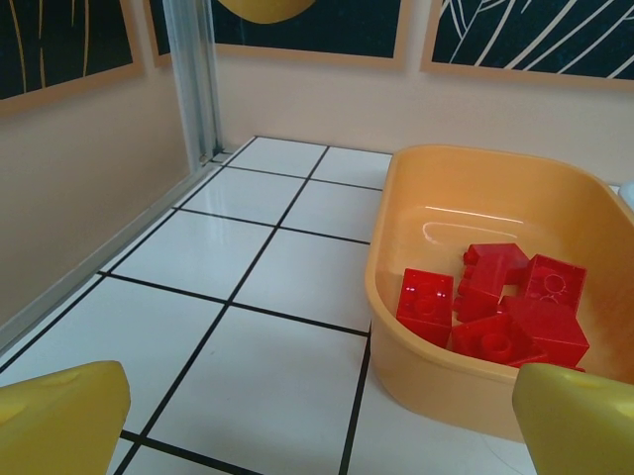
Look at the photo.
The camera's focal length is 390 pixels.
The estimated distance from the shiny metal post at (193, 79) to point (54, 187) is 22 centimetres.
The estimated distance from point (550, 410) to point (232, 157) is 44 centimetres.
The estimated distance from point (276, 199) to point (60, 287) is 20 centimetres.
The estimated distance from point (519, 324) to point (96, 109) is 38 centimetres.
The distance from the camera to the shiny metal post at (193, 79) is 47 centimetres.
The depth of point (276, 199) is 39 centimetres.
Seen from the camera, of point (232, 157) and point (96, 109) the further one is point (232, 157).
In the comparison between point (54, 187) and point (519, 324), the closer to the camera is point (519, 324).
